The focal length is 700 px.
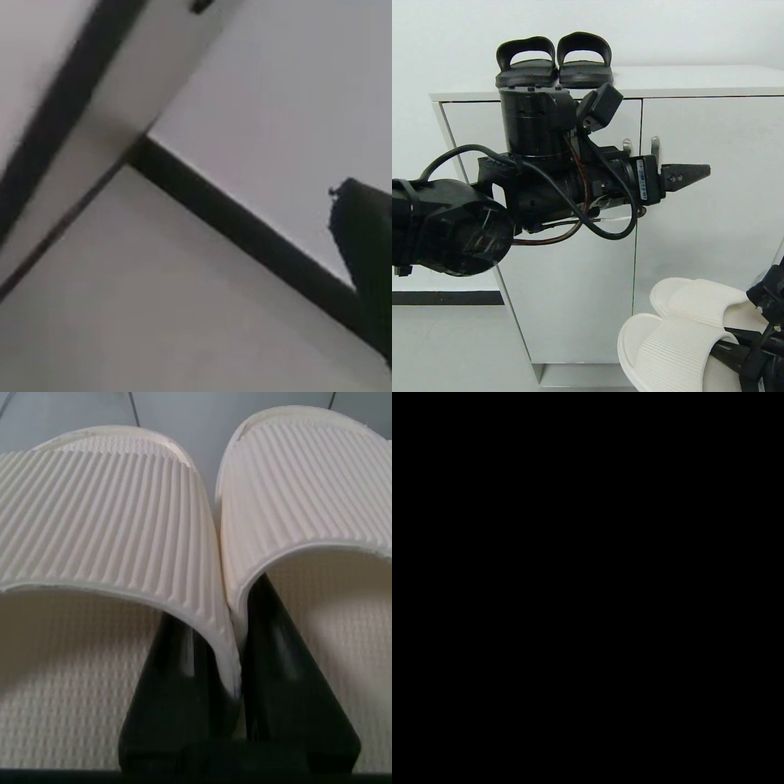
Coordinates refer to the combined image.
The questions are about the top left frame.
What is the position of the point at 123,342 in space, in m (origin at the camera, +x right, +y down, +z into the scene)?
(-0.132, 0.262, 1.244)

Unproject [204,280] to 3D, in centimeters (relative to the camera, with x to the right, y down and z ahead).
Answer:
(1.0, 18.1, 152.5)

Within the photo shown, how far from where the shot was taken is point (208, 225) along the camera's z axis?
1.681 meters

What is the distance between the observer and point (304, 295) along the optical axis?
67.67 inches

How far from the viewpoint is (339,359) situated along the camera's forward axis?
5.441 feet

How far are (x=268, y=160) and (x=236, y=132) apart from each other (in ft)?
0.300

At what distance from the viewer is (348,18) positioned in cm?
142.7

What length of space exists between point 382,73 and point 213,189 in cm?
42.3

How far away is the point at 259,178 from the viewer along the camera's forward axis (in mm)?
1620

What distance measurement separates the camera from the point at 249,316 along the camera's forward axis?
154.2 centimetres

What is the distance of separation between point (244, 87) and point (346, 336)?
63.7 centimetres

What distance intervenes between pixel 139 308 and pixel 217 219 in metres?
0.404

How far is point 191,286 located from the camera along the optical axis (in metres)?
1.481

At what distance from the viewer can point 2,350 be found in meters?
1.026

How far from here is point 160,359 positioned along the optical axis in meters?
1.278

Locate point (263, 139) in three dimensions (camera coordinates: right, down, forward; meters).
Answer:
(0.132, -0.122, 1.575)

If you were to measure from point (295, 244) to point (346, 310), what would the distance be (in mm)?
199
